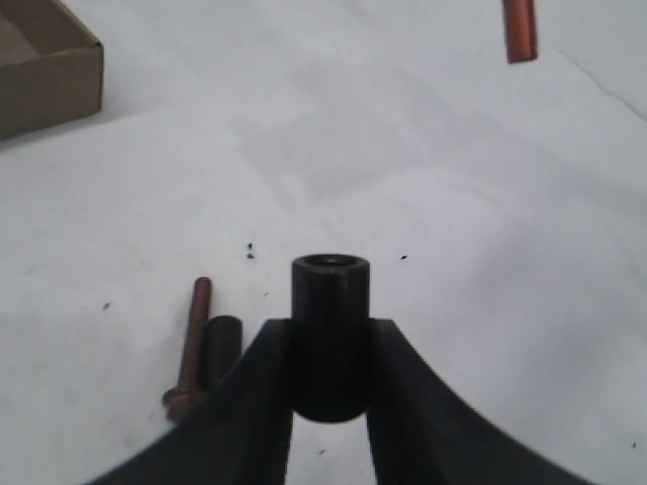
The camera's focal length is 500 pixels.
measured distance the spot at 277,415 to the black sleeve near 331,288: 2.8 cm
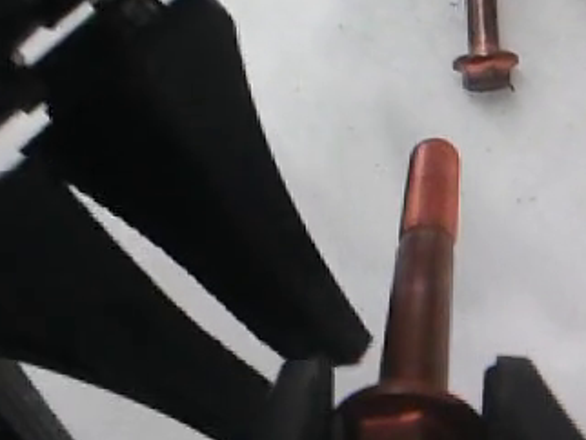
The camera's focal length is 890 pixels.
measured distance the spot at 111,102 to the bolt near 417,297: 5.0 cm
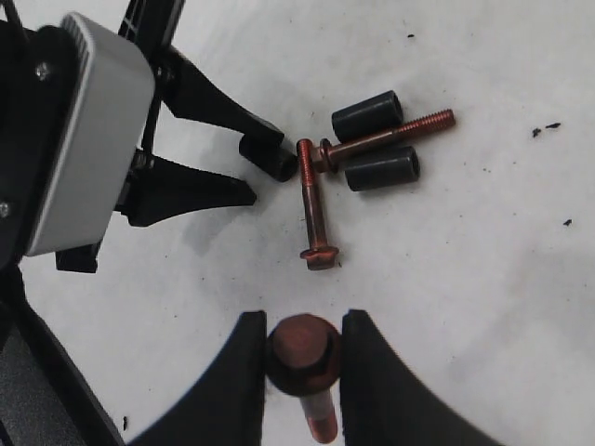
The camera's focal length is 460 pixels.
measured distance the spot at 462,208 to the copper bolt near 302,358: 13.6 cm
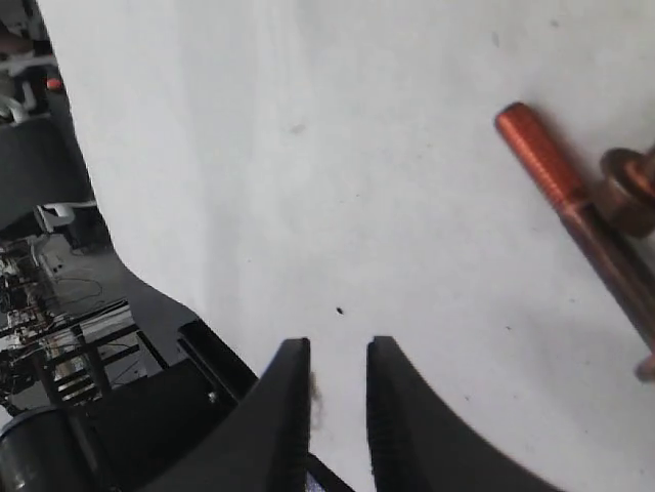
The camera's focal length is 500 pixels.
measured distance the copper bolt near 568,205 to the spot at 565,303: 2.8 cm
